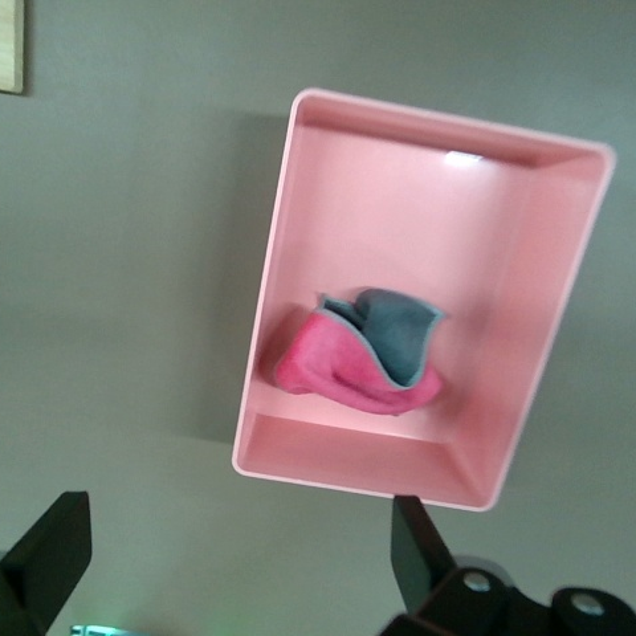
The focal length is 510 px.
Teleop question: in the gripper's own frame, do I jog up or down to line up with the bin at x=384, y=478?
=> down
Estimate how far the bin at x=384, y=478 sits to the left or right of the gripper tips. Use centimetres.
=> right 11.3
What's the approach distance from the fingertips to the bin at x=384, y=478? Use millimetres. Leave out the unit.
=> 307
